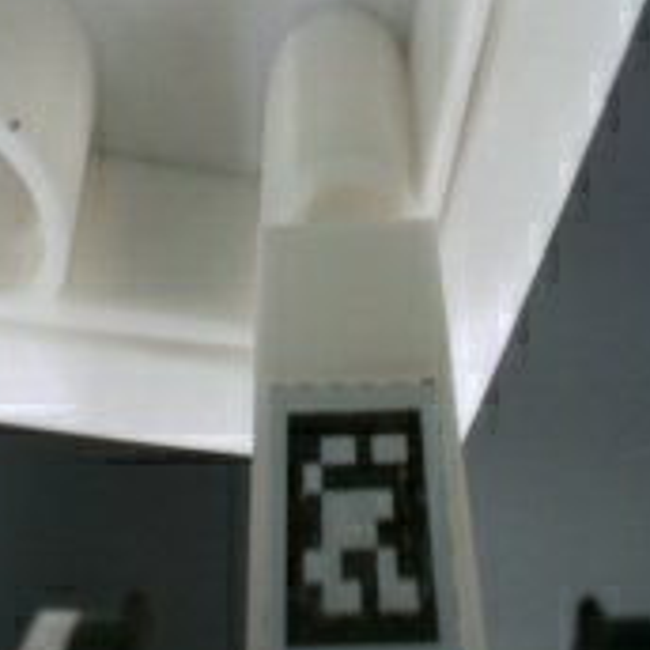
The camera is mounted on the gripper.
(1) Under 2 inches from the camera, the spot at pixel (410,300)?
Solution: No.
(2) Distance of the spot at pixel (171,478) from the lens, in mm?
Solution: About 202 millimeters.
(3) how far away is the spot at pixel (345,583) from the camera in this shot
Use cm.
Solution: About 7.9 centimeters.
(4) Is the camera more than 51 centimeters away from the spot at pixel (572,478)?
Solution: No.
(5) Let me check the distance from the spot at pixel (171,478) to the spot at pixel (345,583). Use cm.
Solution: About 13.4 centimeters.
